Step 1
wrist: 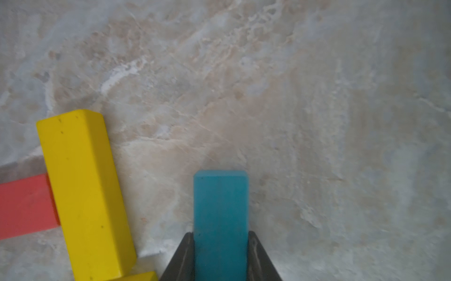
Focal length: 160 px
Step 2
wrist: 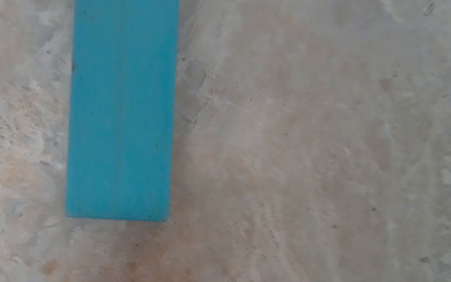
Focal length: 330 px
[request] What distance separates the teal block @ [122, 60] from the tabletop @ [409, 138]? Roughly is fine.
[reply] About 0.10 m.
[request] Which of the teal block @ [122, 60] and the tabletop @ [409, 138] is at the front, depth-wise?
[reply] The teal block.
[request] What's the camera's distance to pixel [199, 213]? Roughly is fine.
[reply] About 0.11 m.
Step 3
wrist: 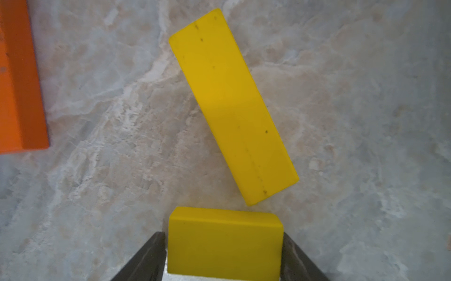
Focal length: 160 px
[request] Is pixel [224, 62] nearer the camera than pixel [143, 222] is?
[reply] Yep.
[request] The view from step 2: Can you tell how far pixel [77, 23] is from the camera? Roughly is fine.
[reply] About 0.09 m.
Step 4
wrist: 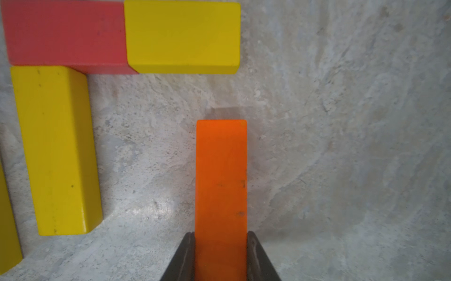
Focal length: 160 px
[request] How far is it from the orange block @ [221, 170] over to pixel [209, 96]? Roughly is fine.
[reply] About 0.05 m.
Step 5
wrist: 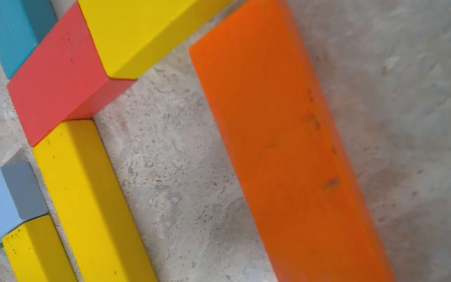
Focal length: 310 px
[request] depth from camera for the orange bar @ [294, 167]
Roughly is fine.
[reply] About 0.08 m.
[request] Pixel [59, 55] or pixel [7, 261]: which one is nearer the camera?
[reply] Pixel [59, 55].
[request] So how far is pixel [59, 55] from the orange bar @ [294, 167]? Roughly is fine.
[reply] About 0.10 m.
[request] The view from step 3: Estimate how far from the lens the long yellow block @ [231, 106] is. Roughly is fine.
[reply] About 0.08 m.
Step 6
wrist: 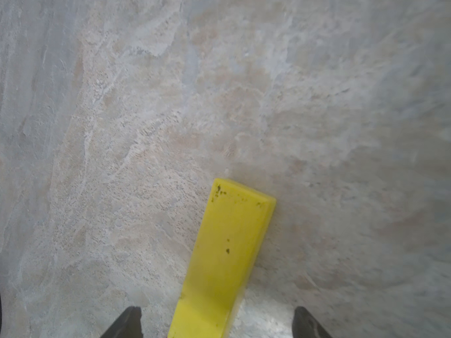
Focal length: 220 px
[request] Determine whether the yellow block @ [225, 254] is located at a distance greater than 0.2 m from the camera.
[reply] Nope.
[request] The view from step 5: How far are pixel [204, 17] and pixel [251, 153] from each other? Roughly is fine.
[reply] About 0.05 m.
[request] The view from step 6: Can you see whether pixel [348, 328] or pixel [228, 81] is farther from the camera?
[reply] Pixel [228, 81].
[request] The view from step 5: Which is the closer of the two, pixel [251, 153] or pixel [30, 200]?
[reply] Pixel [251, 153].
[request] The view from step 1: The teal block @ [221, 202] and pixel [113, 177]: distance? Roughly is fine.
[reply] About 0.07 m.
